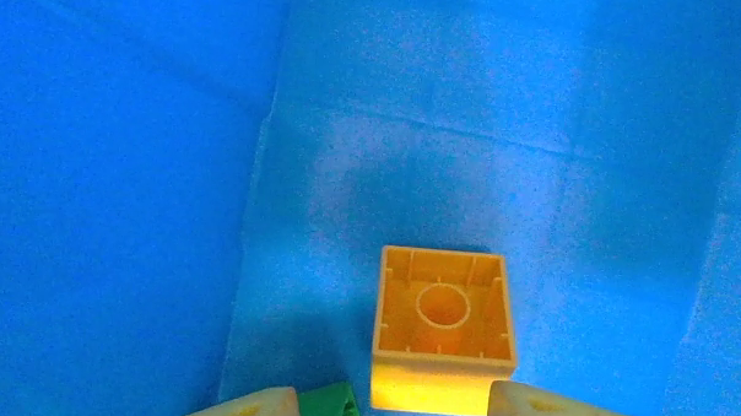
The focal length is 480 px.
Input: After going 1 cm forward, am I still short of the upturned orange brick @ <441, 330>? Answer yes or no.
Output: yes
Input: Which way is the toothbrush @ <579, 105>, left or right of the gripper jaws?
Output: no toothbrush in view
